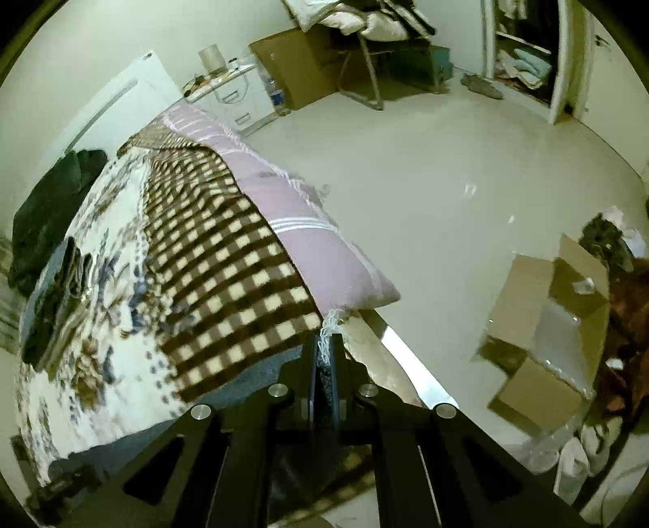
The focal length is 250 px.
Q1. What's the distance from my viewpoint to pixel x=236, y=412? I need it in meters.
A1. 0.069 m

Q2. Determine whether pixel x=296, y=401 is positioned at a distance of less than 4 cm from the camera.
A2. No

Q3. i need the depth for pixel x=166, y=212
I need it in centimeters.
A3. 43.4 cm

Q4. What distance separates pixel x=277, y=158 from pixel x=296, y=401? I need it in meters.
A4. 1.643 m

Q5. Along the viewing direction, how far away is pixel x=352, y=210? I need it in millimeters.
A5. 1105 mm

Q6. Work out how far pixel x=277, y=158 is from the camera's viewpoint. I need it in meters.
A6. 1.477 m

